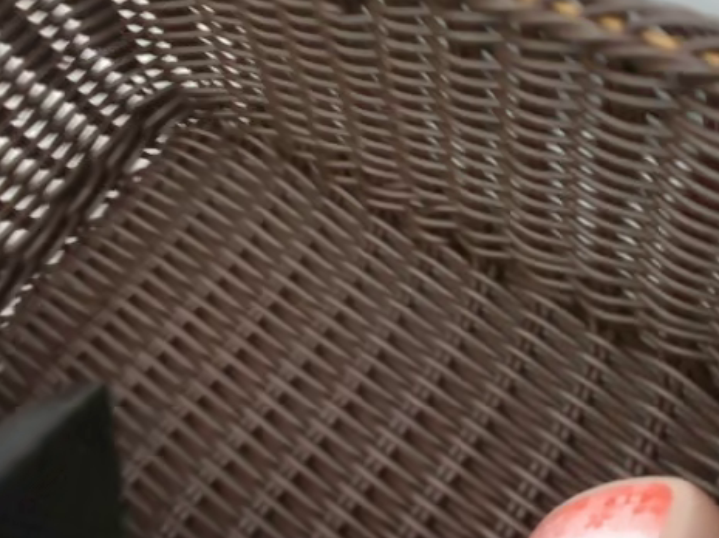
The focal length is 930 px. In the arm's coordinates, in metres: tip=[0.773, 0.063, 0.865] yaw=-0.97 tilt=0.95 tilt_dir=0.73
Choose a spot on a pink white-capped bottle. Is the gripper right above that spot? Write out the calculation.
Pink white-capped bottle: at (631, 526)
Where the gripper would land: below the picture
Offset right in the picture ~ 0.016 m
Offset up in the picture ~ 0.006 m
Picture right, in the arm's axes = (cos(yaw), sin(yaw)) = (cos(-0.97), sin(-0.97)) = (0.565, -0.825)
Picture up, in the arm's axes = (-sin(yaw), cos(yaw)) = (0.825, 0.565)
Move = offset right * picture right + offset up * picture up = 0.016 * (0.565, -0.825) + 0.006 * (0.825, 0.565) = (0.014, -0.010) m
New position = tip + move = (0.773, 0.063) + (0.014, -0.010) = (0.787, 0.053) m
Distance to move = sqrt(0.014**2 + (-0.010)**2) = 0.017 m
Lined up (within 0.02 m)? 0.017 < 0.02, so yes
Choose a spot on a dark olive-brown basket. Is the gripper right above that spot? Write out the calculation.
Dark olive-brown basket: at (432, 201)
Where the gripper would land: below the picture
Offset right in the picture ~ -0.034 m
Offset up in the picture ~ 0.108 m
Picture right, in the arm's axes = (cos(yaw), sin(yaw)) = (cos(-0.97), sin(-0.97)) = (0.565, -0.825)
Picture up, in the arm's axes = (-sin(yaw), cos(yaw)) = (0.825, 0.565)
Move = offset right * picture right + offset up * picture up = -0.034 * (0.565, -0.825) + 0.108 * (0.825, 0.565) = (0.070, 0.089) m
New position = tip + move = (0.773, 0.063) + (0.070, 0.089) = (0.843, 0.152) m
Distance to move = sqrt(0.070**2 + 0.089**2) = 0.113 m
Lined up (within 0.02 m)? 0.113 >= 0.02, so no
